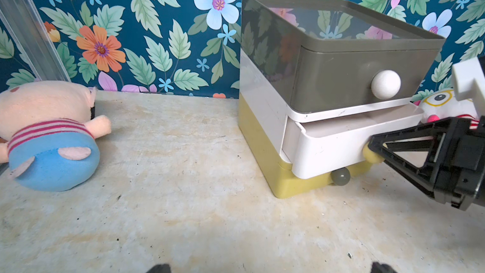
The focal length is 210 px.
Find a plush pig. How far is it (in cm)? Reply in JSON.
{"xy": [37, 115], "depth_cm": 27.6}
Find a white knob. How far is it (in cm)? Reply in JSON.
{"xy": [387, 81], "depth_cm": 23.0}
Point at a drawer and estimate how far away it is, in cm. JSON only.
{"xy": [324, 145], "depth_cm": 24.4}
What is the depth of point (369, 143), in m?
0.260
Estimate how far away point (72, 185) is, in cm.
28.5
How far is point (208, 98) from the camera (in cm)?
50.7
